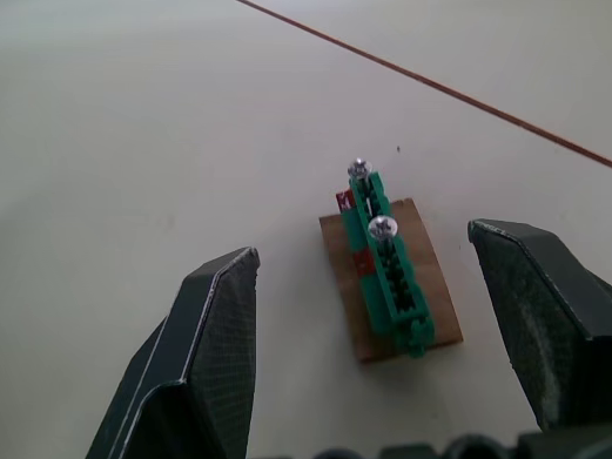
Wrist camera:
Question: Estimate depth: the spot at (324,27).
(A) 0.208m
(B) 0.127m
(C) 0.338m
(D) 0.078m
Answer: A

Question: What's the distance from my viewpoint to the spot at (547,125)?
(A) 0.105m
(B) 0.071m
(C) 0.155m
Answer: C

Question: Please tell me the depth of the spot at (335,369) as seen from the camera.
(A) 0.115m
(B) 0.054m
Answer: A

Question: How much distance lies between the spot at (336,397) and the spot at (253,305), point to point?
(A) 0.019m
(B) 0.055m
(C) 0.032m
(D) 0.093m
Answer: C

Question: If I'm looking through this camera, how far away is the spot at (403,311)?
(A) 0.027m
(B) 0.205m
(C) 0.104m
(D) 0.053m
Answer: C

Question: Is the spot at (253,305) nearer to the camera than the spot at (459,117), or the other way round?
(A) the spot at (253,305)
(B) the spot at (459,117)
Answer: A

Question: How far is the spot at (459,117) from the spot at (547,125)?
(A) 0.019m
(B) 0.030m
Answer: B

Question: distance camera the spot at (336,397)
(A) 0.072m
(B) 0.111m
Answer: B

